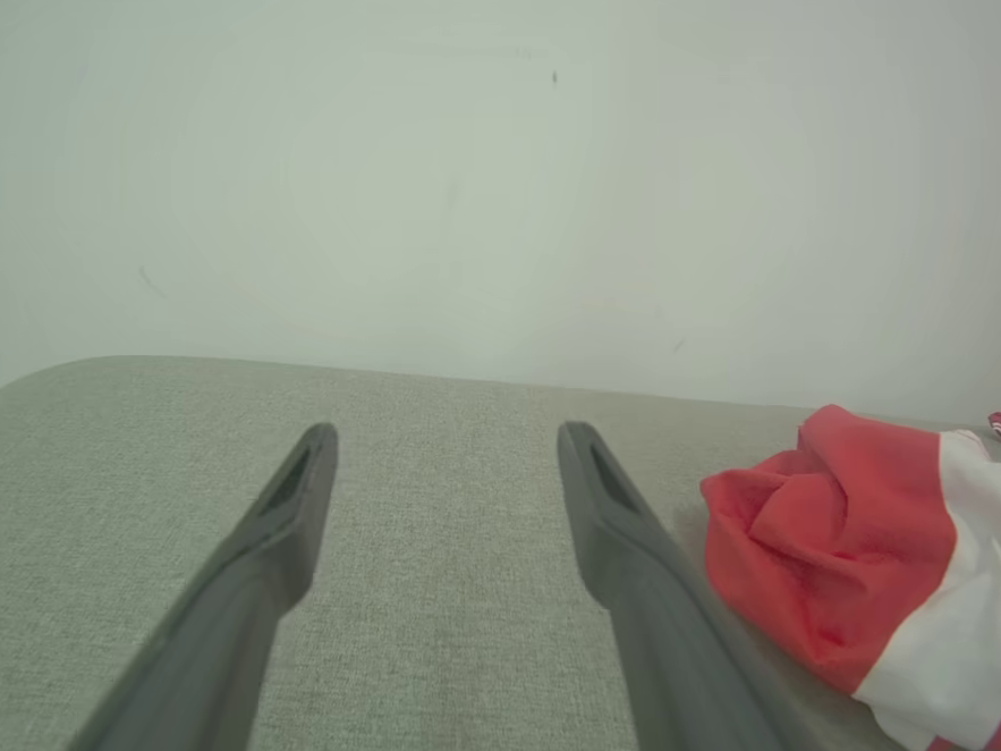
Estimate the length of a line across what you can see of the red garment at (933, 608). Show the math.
Real size ≈ 12.4 cm
Endpoints: (933, 433), (933, 750)
Size in the image = 750 − 433 = 317 px
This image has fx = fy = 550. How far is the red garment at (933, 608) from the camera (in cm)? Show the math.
Depth = focal length × real size / size in the image = 550 × 12.4 / 317 = 21.5 cm
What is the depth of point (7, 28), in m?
0.482
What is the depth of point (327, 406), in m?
0.389
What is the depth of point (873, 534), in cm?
21.3
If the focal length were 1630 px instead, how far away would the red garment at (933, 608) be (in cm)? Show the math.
Depth = focal length × real size / size in the image = 1630 × 12.4 / 317 = 63.8 cm
